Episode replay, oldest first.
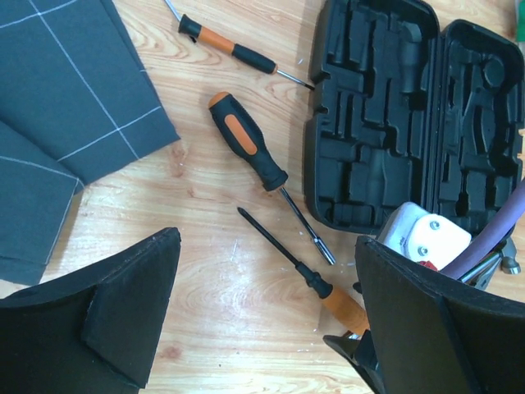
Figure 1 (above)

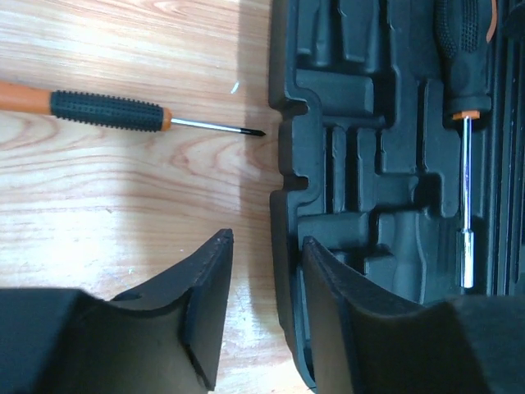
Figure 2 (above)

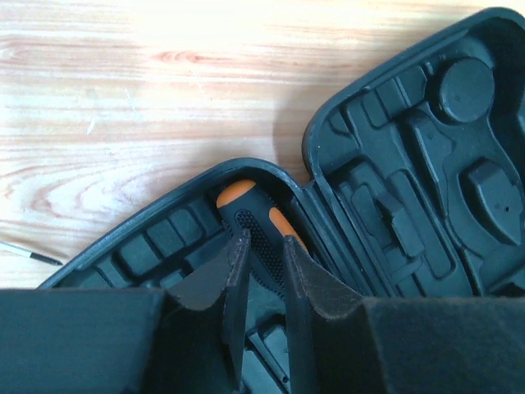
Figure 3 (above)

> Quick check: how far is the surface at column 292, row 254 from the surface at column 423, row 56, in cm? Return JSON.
{"answer_cm": 13.6}
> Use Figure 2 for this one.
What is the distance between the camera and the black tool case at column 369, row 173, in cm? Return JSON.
{"answer_cm": 16.6}
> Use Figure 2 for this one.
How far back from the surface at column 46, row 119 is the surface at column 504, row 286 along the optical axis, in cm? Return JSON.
{"answer_cm": 6.5}
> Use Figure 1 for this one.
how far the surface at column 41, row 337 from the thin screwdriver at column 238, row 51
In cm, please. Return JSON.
{"answer_cm": 27.9}
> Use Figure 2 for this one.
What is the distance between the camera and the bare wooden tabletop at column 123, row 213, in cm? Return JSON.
{"answer_cm": 14.8}
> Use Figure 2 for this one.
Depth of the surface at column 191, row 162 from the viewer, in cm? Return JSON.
{"answer_cm": 15.8}
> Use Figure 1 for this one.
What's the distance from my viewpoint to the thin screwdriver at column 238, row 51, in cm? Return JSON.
{"answer_cm": 28.8}
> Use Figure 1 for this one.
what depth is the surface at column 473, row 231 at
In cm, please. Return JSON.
{"answer_cm": 40.6}
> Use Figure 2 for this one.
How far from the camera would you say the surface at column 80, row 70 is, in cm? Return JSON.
{"answer_cm": 13.8}
